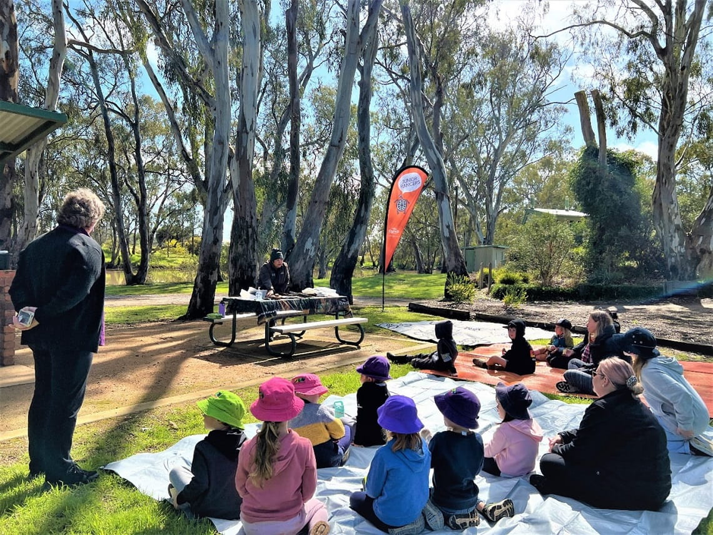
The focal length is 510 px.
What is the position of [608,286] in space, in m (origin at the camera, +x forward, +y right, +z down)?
(17.09, 8.46, 0.63)

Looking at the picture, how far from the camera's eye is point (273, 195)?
18.5 m

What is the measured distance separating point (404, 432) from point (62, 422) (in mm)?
2187

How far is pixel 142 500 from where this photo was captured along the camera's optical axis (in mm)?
3113

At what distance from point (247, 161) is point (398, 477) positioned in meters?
10.6

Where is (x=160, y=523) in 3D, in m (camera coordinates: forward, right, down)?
(2.85, -1.10, 1.43)

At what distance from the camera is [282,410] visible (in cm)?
250

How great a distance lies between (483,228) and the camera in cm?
5188

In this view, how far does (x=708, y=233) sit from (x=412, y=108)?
11806 mm

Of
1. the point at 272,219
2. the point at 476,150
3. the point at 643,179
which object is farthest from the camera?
the point at 476,150

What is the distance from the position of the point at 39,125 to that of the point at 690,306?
1689 centimetres

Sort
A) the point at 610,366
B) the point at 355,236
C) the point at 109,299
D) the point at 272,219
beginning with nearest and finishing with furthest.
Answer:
1. the point at 610,366
2. the point at 355,236
3. the point at 109,299
4. the point at 272,219

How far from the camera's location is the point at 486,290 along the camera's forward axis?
19.2 meters

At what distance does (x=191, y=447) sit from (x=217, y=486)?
48.8 inches

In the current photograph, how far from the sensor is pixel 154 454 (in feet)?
12.4

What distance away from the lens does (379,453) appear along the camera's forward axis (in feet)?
9.30

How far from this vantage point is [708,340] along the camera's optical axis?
945 cm

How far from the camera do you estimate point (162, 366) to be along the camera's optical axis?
6.76 m

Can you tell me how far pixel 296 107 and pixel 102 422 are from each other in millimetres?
15670

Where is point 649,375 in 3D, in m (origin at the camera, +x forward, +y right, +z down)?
(3.96, 2.28, 0.84)

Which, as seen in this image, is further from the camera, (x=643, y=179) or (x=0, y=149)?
(x=643, y=179)

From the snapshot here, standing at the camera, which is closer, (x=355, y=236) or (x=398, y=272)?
(x=355, y=236)

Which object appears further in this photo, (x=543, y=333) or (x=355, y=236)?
(x=355, y=236)
